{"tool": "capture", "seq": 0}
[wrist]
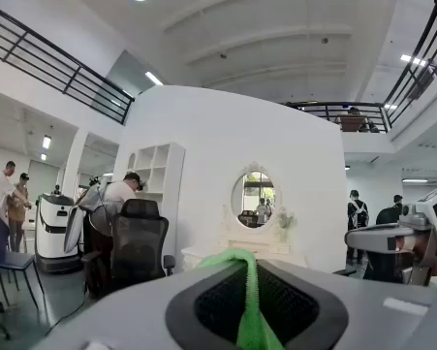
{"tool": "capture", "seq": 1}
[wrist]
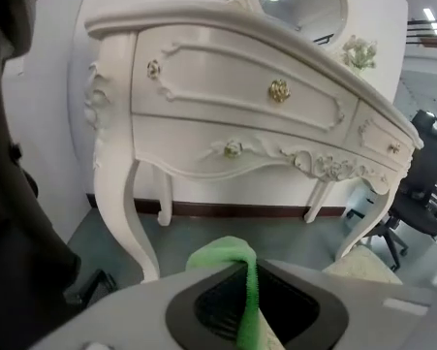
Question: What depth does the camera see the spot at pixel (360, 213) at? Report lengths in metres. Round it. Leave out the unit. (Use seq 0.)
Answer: 2.1

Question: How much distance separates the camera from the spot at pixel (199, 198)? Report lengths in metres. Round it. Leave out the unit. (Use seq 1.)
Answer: 0.8

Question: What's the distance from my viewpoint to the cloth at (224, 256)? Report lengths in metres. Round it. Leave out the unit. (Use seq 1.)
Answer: 0.1

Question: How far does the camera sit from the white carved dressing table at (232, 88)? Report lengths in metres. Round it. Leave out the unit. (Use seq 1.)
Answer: 0.2

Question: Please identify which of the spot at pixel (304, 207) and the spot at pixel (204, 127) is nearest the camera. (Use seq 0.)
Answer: spot at pixel (304, 207)

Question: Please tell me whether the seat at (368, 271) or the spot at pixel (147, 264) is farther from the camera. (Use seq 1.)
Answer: spot at pixel (147, 264)

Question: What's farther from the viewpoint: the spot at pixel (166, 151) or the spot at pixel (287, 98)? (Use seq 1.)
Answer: spot at pixel (166, 151)

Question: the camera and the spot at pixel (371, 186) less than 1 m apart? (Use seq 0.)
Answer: Nope

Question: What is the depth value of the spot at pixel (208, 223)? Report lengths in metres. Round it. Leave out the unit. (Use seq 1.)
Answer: 0.8

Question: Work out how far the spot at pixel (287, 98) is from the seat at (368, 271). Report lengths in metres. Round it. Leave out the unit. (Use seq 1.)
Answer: 0.4

